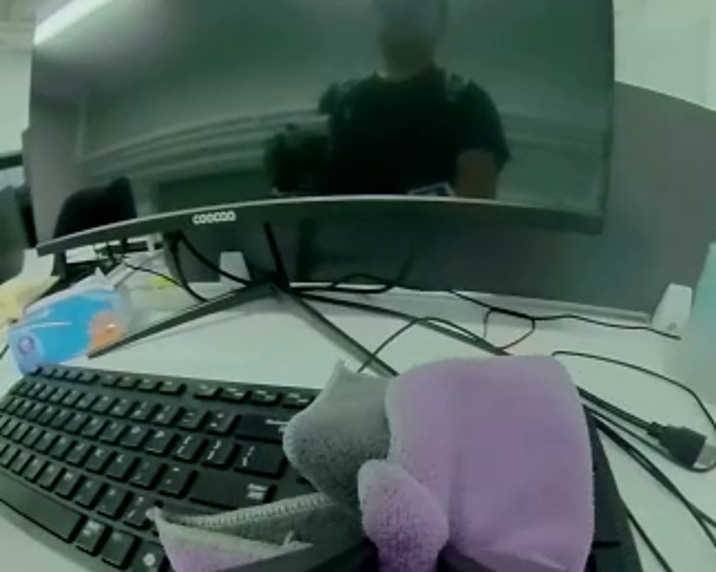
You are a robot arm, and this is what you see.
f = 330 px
(1) Estimate how far from the lens the point at (396, 186) is.
Solution: approx. 26.4 cm
(2) What depth does the camera see the point at (208, 440) at?
Solution: approx. 16.0 cm
(3) How much distance separates the camera from the point at (102, 354)?
Solution: approx. 33.5 cm
(4) Is the point at (672, 173) more remote from the camera than the point at (666, 469)?
Solution: yes
(5) How far is it from the point at (427, 142) over to the point at (208, 440)?
Solution: approx. 24.7 cm
(6) Report the depth value at the point at (306, 250).
Solution: approx. 44.3 cm
